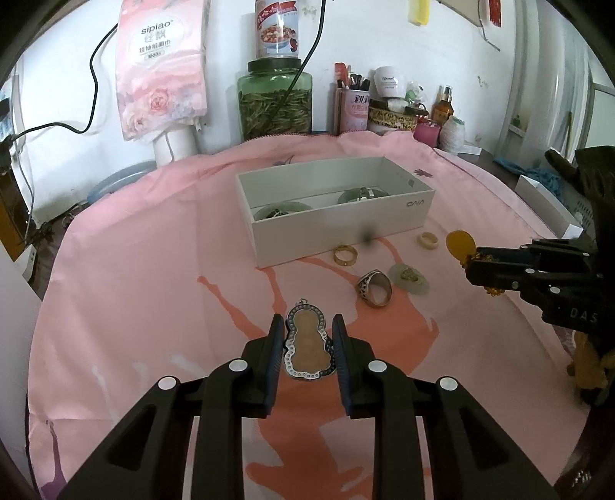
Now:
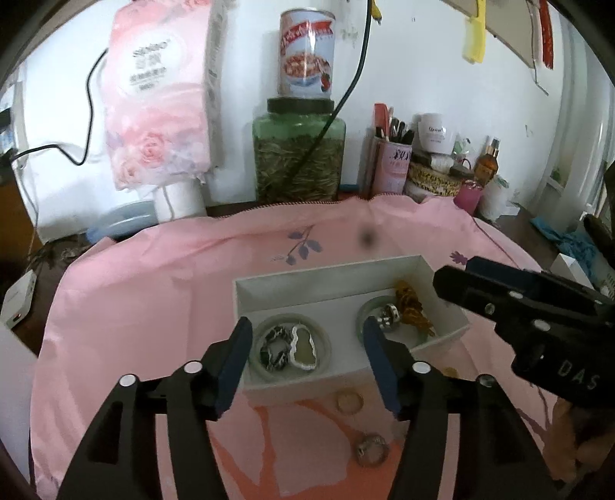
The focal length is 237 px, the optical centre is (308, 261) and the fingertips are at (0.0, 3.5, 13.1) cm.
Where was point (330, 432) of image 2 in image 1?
[333, 280]
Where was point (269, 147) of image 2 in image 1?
[252, 96]
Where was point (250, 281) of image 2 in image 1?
[251, 173]
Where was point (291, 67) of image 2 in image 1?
[267, 36]
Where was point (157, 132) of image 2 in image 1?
[163, 88]
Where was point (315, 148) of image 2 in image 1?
[289, 94]
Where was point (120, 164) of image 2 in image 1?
[130, 116]
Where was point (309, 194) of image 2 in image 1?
[287, 131]
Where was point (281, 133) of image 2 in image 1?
[260, 85]
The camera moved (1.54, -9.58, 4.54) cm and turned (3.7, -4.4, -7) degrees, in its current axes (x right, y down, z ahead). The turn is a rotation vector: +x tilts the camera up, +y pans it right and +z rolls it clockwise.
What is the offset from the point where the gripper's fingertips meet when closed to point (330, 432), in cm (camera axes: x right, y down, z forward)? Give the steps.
Same point in image 1: (333, 280)
Lens distortion: too large to triangulate
Estimated depth ≈ 14.0 cm
Right of the camera ≈ 1.6 cm
Down from the camera ≈ 12.6 cm
Offset = (right, down, depth) - fingertips = (1.6, 12.6, 14.0) - (0.0, 3.5, 13.1) = (1.6, 9.1, 0.9) cm
If I closed now, would that point be between the fingertips? no
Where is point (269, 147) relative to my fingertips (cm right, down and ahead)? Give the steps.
Same point in image 1: (252, 96)
Lens distortion: too large to triangulate
Estimated depth ≈ 26.0 cm
Right of the camera ≈ -4.7 cm
Down from the camera ≈ -13.8 cm
Offset = (right, down, depth) - fingertips = (-4.7, -13.8, 26.0) - (0.0, 3.5, 13.1) = (-4.7, -17.3, 12.9) cm
If I closed now, would that point be between the fingertips? no
